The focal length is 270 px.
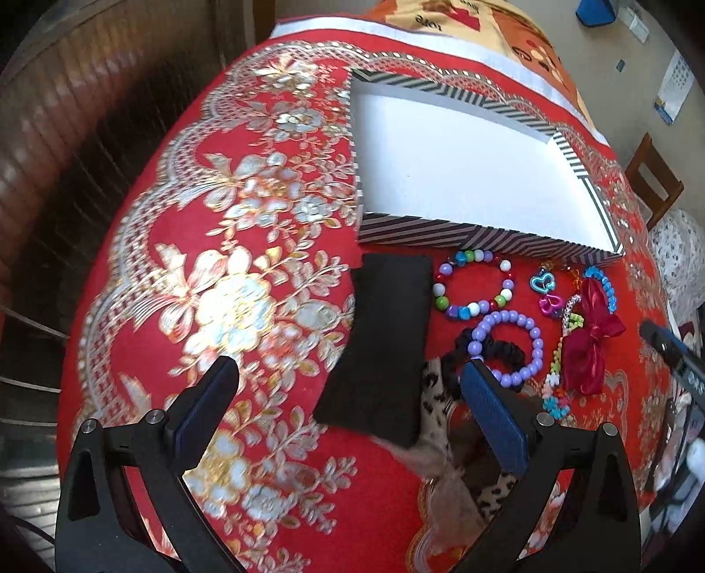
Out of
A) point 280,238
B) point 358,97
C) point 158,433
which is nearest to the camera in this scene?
point 158,433

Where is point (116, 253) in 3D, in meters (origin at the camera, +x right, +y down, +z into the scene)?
(-0.198, -0.030, 0.167)

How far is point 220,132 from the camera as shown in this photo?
22.7cm

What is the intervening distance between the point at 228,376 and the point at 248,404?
0.061m

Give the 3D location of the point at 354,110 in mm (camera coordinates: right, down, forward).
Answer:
(6, -194, 251)

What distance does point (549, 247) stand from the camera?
0.187 metres

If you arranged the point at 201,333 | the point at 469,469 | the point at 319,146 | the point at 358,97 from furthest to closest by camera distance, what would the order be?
1. the point at 358,97
2. the point at 319,146
3. the point at 201,333
4. the point at 469,469

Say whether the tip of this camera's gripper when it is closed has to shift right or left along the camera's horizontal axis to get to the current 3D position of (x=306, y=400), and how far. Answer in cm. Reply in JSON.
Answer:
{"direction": "left", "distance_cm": 2.5}

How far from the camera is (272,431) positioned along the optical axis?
5.57 inches

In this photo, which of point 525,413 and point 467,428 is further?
point 467,428

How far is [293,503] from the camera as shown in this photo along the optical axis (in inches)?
4.91

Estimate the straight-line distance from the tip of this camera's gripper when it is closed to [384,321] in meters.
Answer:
0.027

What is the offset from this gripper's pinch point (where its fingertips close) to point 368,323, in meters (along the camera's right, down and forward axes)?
(0.010, -0.017, 0.010)

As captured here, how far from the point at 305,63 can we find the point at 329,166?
22.0cm

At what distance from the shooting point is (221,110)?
0.242 metres

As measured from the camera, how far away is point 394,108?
0.260 metres

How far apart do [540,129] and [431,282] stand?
36.2 centimetres

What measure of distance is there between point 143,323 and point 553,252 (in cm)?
33.9

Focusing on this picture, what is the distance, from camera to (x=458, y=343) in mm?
165

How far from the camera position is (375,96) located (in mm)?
265

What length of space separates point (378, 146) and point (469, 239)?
0.413 feet

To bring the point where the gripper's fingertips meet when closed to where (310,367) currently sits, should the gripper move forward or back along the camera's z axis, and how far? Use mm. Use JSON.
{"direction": "forward", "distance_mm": 27}

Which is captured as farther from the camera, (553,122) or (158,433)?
(553,122)

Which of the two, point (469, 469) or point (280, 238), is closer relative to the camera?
point (469, 469)

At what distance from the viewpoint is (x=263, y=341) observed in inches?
6.31

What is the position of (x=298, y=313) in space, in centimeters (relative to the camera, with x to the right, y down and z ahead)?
(-3.2, 1.6, 16.9)

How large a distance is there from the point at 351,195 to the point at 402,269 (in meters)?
0.089
